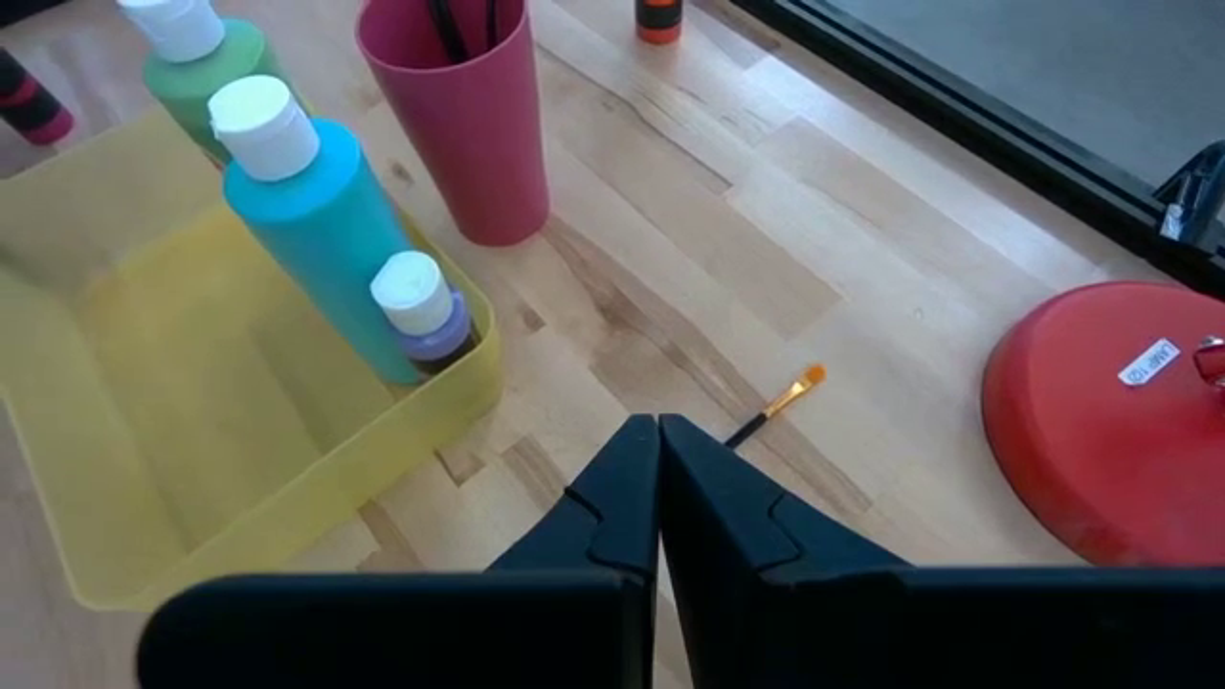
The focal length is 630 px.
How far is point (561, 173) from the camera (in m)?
0.393
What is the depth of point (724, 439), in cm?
30.3
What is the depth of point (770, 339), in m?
0.327
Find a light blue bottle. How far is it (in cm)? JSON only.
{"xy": [303, 192], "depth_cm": 20.8}
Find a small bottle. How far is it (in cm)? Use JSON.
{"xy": [423, 307], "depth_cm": 23.1}
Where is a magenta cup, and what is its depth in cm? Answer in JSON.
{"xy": [466, 104], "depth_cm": 27.0}
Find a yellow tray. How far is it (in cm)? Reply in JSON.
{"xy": [215, 431], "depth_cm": 32.2}
